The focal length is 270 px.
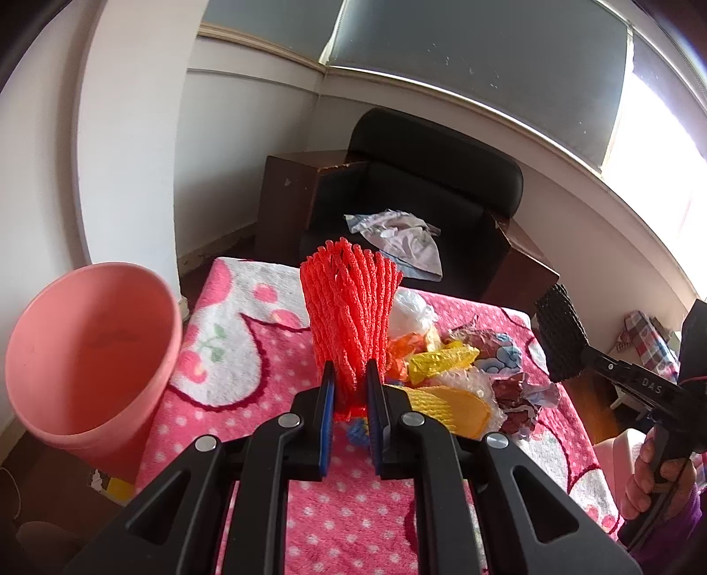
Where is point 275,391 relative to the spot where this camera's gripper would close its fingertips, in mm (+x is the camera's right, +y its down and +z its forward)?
(-68, 46, 94)

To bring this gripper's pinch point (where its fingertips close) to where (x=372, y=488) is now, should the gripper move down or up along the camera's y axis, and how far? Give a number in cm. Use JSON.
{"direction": "down", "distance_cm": 11.2}

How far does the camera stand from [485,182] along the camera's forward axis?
3.295 ft

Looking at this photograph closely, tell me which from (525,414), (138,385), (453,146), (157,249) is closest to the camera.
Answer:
(525,414)

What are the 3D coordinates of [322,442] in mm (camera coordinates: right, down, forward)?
(-9, 43, 75)

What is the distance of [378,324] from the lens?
0.14 metres

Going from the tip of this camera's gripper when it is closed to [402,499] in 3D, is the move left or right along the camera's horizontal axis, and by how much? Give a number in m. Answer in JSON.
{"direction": "right", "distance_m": 0.040}

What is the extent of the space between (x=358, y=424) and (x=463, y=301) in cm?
29.2

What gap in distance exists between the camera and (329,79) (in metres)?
1.11

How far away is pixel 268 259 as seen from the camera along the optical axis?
89.0cm

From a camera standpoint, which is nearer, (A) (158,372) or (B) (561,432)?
(A) (158,372)

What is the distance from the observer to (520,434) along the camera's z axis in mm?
238

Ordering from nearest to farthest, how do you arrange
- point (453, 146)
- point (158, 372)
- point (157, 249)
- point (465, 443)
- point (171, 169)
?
point (465, 443)
point (158, 372)
point (171, 169)
point (157, 249)
point (453, 146)

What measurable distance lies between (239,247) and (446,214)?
0.99 metres

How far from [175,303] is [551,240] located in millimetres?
1547

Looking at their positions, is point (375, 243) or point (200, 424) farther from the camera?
point (375, 243)

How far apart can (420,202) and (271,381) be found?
3.379 ft

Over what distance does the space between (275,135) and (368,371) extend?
138.5 centimetres

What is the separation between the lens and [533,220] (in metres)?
1.12

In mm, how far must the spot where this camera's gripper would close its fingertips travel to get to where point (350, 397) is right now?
16

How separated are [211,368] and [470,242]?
1.08 metres

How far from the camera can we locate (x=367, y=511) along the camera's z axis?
160 mm

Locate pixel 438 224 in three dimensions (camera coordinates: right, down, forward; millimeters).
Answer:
(358, -317, 1073)

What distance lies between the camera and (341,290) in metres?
0.13

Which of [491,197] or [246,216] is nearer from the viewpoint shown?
[491,197]

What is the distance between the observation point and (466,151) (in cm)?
98.8

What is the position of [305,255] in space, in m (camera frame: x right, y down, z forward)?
(-0.139, -0.129, 0.780)
